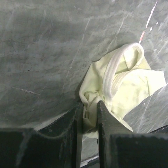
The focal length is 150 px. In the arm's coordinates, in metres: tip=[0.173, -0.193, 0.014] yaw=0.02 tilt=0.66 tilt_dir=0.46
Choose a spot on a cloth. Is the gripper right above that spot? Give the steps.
Cloth: pixel (124, 80)
Going straight down, the gripper lands at: (87, 98)
Offset right in the picture ≈ 0.039 m
Offset up in the picture ≈ 0.014 m
Picture right, in the arm's axes = (cos(yaw), sin(yaw)) = (cos(0.02), sin(0.02)) = (1.000, 0.020)
Picture up, in the arm's axes = (-sin(yaw), cos(yaw)) = (-0.020, 1.000)
Move = offset right · picture right + offset up · picture up = 0.039 · (1.000, 0.020) + 0.014 · (-0.020, 1.000) = (0.039, 0.015) m
New position = tip + move = (0.173, -0.193) + (0.039, 0.015) = (0.212, -0.178) m
Length of the move = √(0.039² + 0.015²) = 0.042 m
Lined up (within 0.02 m)? 0.042 ≥ 0.02, so no
